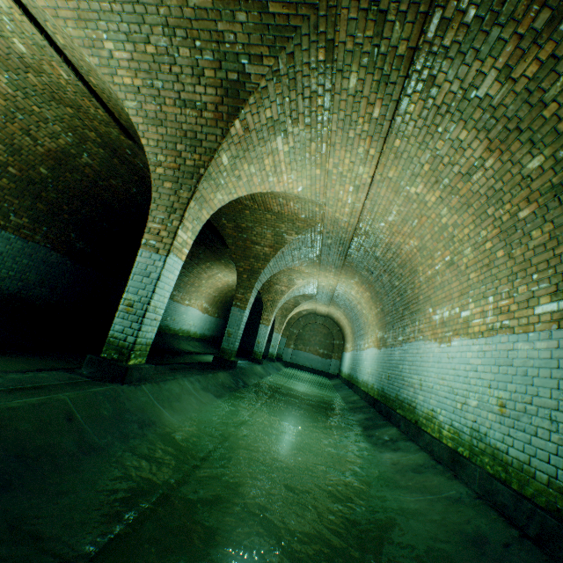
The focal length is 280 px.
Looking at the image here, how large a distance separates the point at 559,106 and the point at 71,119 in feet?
25.4

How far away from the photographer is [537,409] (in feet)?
8.98

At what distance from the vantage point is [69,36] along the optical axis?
3.76m

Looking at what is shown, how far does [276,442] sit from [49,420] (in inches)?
126

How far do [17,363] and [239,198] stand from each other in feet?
18.5

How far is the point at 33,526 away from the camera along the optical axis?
158 centimetres

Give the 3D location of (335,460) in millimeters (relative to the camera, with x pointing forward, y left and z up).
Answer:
(4422, -850, -2812)

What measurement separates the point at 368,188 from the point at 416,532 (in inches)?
196

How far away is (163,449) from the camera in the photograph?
2.90 meters

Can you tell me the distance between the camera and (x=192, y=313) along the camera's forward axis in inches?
652

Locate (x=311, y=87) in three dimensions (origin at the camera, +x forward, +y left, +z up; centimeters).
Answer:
(371, -40, 256)

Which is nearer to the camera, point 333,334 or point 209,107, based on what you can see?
point 209,107

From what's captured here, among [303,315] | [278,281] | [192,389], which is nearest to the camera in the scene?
[192,389]

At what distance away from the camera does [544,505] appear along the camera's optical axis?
245cm

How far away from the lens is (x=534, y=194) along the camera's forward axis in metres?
3.03

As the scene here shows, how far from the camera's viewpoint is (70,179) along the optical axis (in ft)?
23.2

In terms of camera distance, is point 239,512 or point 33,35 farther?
point 33,35

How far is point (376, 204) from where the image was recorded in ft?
19.4

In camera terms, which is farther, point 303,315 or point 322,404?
point 303,315

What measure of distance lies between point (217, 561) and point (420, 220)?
5.44m

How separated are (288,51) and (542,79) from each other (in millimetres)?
2510

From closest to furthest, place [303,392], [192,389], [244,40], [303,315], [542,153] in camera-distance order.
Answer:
[542,153] → [244,40] → [192,389] → [303,392] → [303,315]

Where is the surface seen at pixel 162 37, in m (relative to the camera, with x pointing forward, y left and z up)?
(3.46, 1.46, 3.00)
